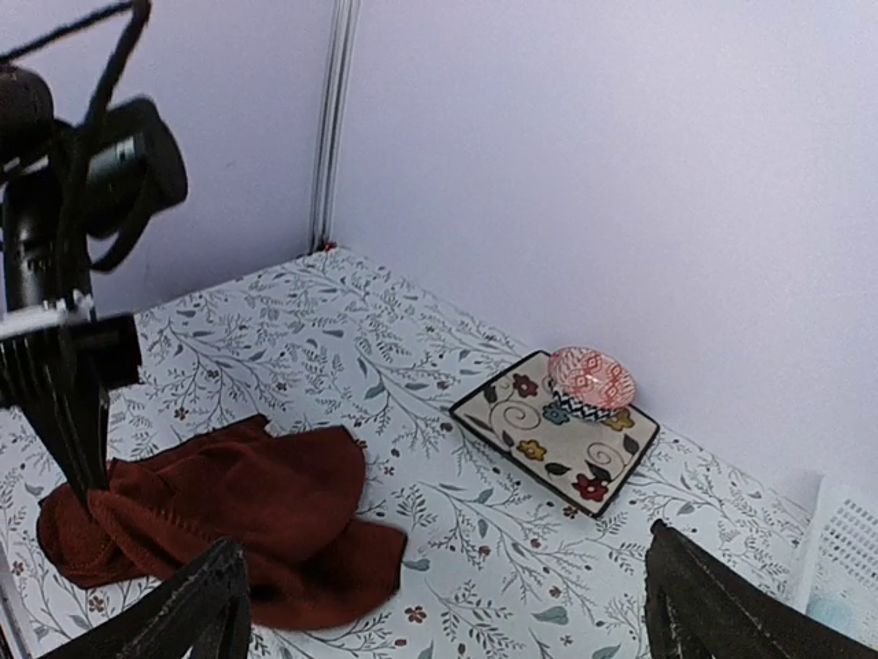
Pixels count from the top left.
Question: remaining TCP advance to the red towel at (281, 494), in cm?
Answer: ~23.2cm

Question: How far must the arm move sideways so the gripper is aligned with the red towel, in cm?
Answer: Left by 14.8cm

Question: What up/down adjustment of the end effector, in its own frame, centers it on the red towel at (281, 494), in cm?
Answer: Down by 22.3cm

